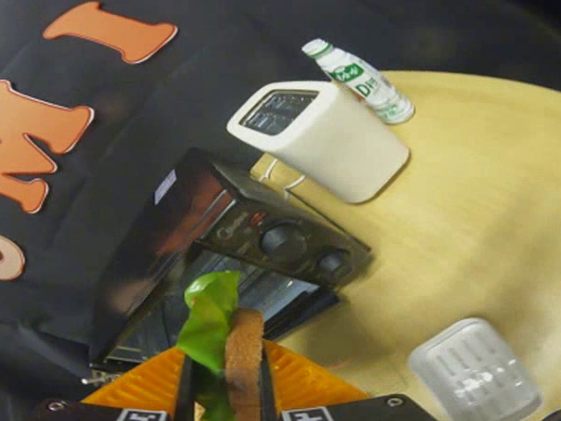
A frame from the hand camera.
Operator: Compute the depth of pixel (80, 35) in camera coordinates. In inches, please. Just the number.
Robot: 17.9
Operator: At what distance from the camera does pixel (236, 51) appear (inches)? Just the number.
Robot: 24.2
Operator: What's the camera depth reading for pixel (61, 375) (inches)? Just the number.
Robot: 33.5
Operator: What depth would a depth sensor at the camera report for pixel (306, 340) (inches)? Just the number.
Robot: 15.9
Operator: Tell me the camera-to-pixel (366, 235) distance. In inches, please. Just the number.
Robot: 17.8
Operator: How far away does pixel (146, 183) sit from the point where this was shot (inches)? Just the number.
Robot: 28.3
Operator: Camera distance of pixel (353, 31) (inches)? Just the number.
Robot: 26.0
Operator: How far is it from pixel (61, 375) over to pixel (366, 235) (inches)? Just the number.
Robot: 52.9
